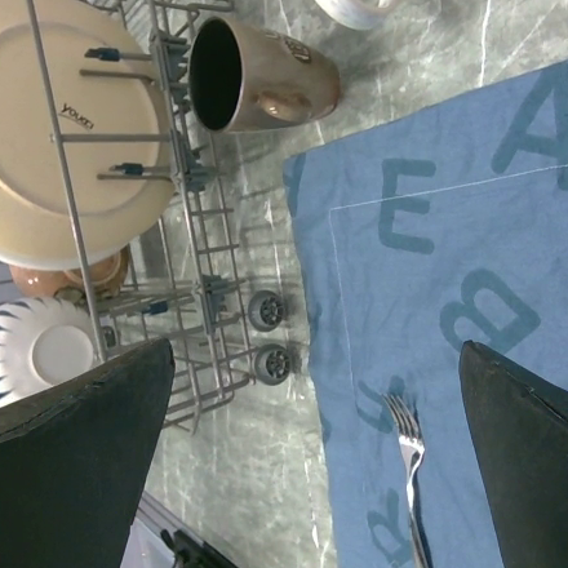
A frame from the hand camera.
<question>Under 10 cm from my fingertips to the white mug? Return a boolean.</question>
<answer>false</answer>
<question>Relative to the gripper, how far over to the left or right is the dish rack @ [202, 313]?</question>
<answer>Just about 9.8 cm left.</answer>
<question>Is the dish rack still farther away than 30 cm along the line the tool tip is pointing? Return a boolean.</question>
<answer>false</answer>
